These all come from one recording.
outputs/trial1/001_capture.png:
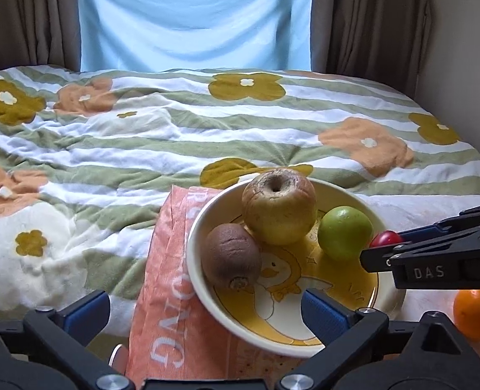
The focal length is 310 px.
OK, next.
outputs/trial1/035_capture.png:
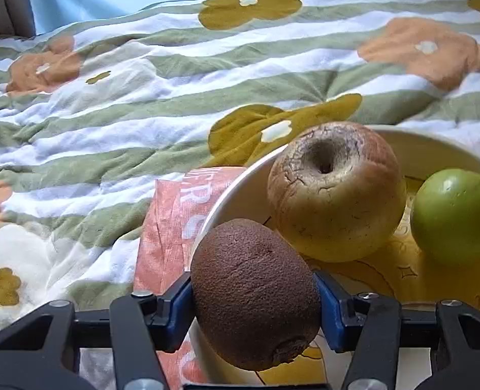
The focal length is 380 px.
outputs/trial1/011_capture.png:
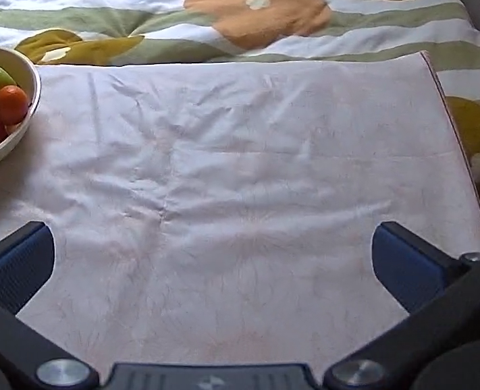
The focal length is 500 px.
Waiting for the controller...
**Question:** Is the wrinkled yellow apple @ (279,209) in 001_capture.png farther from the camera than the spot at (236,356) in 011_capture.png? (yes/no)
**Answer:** no

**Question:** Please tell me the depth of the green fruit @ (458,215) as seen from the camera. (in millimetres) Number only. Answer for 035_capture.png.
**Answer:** 158

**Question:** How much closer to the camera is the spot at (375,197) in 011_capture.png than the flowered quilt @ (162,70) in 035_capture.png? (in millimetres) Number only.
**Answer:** 326

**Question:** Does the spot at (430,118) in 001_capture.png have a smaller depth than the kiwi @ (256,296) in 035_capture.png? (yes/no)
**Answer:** no

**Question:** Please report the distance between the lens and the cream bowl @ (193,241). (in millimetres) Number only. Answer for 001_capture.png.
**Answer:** 262

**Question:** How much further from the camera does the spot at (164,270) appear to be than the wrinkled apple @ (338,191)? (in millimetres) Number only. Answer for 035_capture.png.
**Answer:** 50

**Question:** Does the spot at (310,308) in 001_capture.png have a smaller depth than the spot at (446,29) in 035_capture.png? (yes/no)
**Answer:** yes

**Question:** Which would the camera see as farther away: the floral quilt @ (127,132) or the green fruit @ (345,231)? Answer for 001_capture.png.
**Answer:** floral quilt

